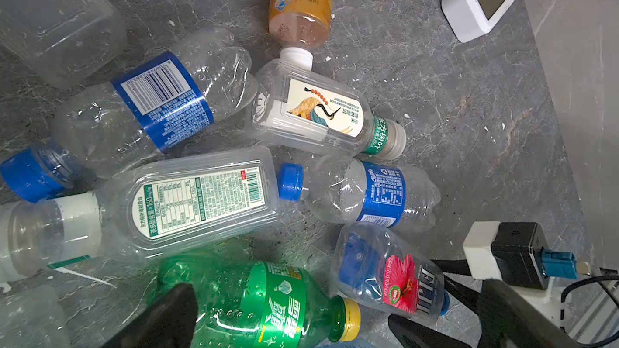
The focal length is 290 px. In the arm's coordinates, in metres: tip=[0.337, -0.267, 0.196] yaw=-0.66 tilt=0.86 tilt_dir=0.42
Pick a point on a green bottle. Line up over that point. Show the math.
Green bottle: at (268, 314)
Spot straight below the gripper: (233, 252)
Offset right in the image: about 0.015 m
Offset up in the image: about -0.033 m
Image right, in the arm's axes = (cos(yaw), sin(yaw)) = (cos(-0.66), sin(-0.66)) = (0.790, -0.613)
Image up, in the arm's axes = (-sin(yaw), cos(yaw)) = (0.613, 0.790)
Move = offset right * image right + offset up * image up = 0.015 * (0.790, -0.613) + (-0.033) * (0.613, 0.790) = (-0.008, -0.035) m
Goal = tip + move = (0.337, -0.267) + (-0.008, -0.035) = (0.329, -0.302) m
Length of the move = sqrt((-0.008)^2 + (-0.035)^2) = 0.036 m
Already lined up (within 0.02 m)? 0.036 >= 0.02, so no
